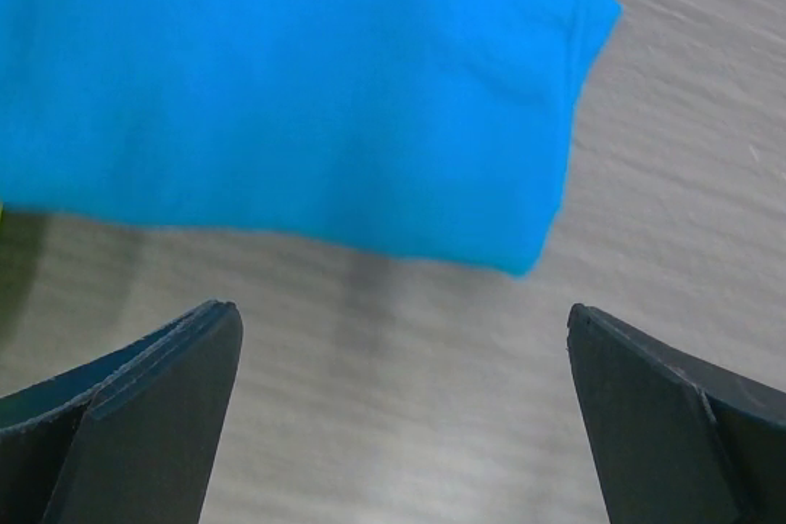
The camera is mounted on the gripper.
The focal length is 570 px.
The forward distance from the fingertips along the approach axis to the blue cloth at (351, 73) is 8 cm.
With the gripper as reference, the blue cloth sits to the left.
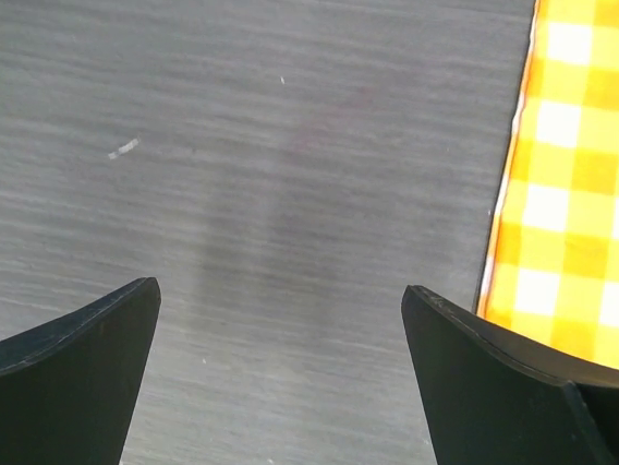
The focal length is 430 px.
The forward distance from the fingertips along the approach axis to the orange-and-white checked cloth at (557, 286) is 6 cm.
With the gripper as reference, the orange-and-white checked cloth sits to the right.
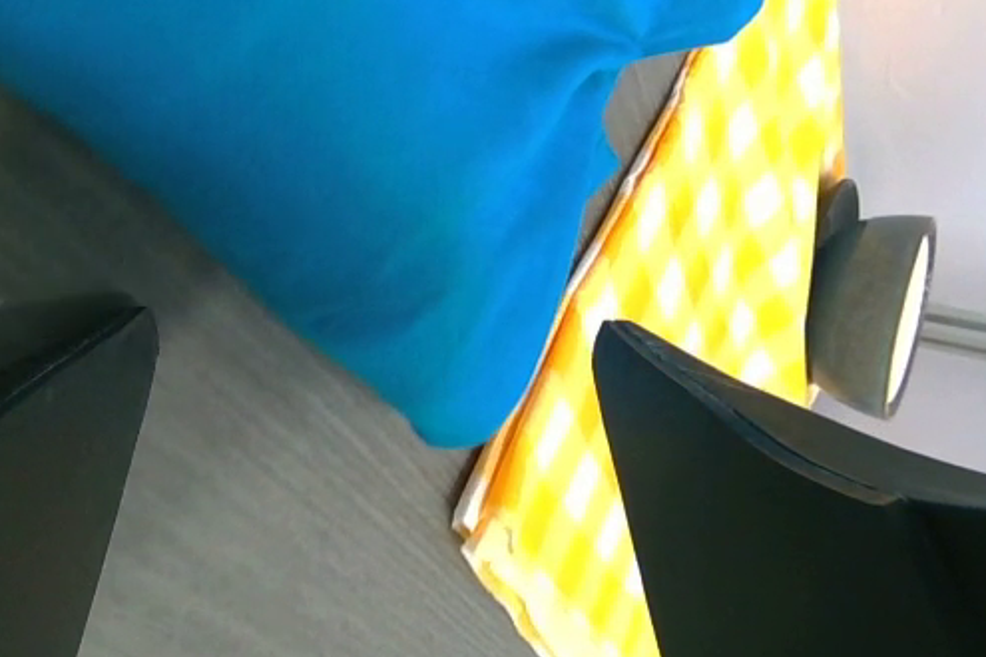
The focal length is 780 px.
The forward distance from the fingertips along the approach axis to the orange-and-white checked cloth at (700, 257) is 15 cm.
With the gripper as reference, the orange-and-white checked cloth sits to the right.
